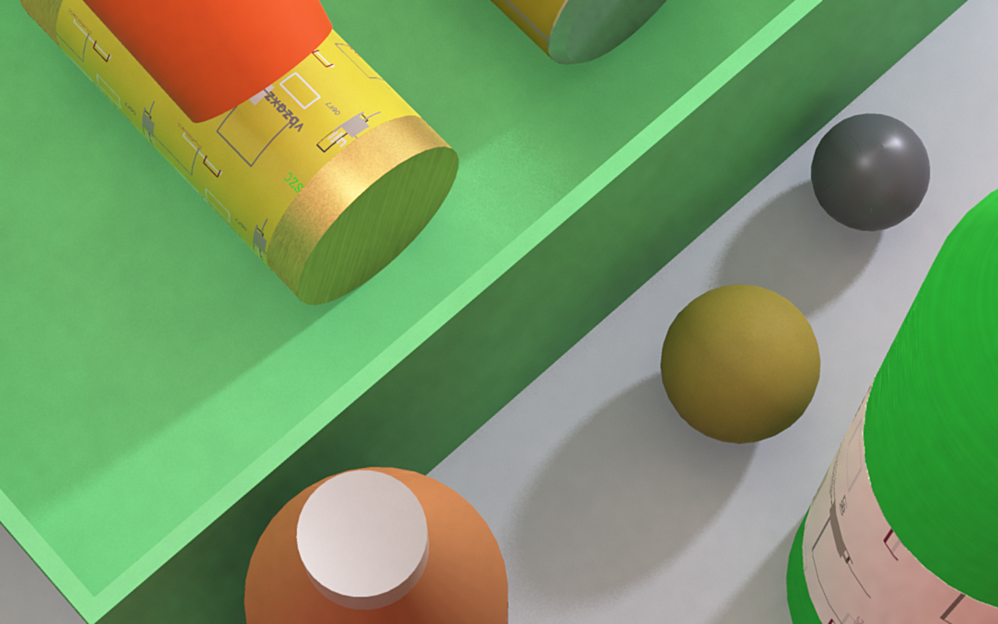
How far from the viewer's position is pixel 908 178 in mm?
695

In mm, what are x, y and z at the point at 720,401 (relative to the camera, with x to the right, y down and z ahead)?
(69, 28, 660)

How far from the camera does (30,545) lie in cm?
56.3

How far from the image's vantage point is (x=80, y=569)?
681mm

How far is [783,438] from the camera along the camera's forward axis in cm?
69.9

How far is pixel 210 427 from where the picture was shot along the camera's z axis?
0.698 metres

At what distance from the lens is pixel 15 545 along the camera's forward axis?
68.6 centimetres

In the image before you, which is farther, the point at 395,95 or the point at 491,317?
the point at 395,95

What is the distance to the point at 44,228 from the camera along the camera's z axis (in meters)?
0.723

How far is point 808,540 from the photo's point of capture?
0.633 m

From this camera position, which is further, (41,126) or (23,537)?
(41,126)

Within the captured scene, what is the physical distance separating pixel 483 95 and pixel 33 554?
257mm

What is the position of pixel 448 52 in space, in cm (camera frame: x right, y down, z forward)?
(-1.8, -9.2, 74.7)

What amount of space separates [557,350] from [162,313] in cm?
13.4

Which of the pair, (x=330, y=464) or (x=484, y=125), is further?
(x=484, y=125)

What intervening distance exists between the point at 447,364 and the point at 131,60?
0.155 metres

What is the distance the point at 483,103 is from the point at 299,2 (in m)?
0.131

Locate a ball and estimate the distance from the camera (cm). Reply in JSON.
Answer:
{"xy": [740, 363], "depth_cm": 65.6}
